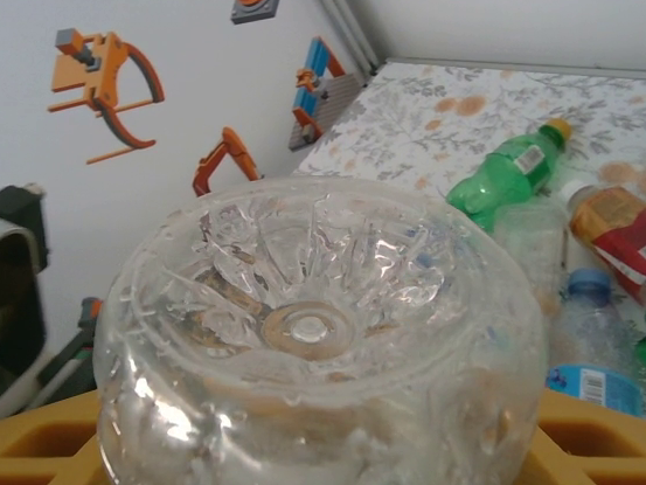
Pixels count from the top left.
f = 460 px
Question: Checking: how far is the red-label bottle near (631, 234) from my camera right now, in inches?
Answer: 14.0in

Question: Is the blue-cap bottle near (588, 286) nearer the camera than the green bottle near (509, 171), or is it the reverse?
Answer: The blue-cap bottle

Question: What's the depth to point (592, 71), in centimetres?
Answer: 55.0cm

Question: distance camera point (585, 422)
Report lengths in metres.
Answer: 0.072m

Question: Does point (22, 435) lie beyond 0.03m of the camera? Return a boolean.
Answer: True

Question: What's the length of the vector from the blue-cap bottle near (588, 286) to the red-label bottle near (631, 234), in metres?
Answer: 0.053m

